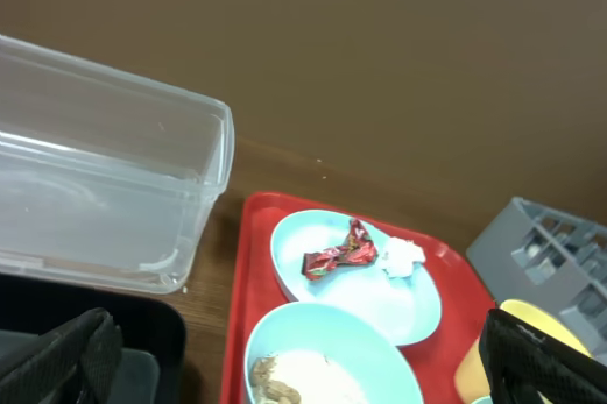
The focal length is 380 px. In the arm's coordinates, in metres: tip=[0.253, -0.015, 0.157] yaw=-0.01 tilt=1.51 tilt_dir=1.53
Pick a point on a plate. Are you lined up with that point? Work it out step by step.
Plate: pixel (357, 291)
Going straight down, the gripper lands: below the picture
Error right in the picture: about 0.126 m
Error up in the picture: about 0.215 m
Picture right, in the arm's axes = (cos(yaw), sin(yaw)) = (cos(-0.01), sin(-0.01)) = (1.000, -0.010)
Picture up, in the arm's axes = (-sin(yaw), cos(yaw)) = (0.010, 1.000)
Move = error right * picture right + error up * picture up = 0.126 * (1.000, -0.010) + 0.215 * (0.010, 1.000) = (0.128, 0.214) m
New position = tip + move = (0.253, -0.015) + (0.128, 0.214) = (0.381, 0.199) m
Length of the move = sqrt(0.128^2 + 0.214^2) = 0.249 m
Lined up (within 0.02 m)? 0.249 >= 0.02, so no
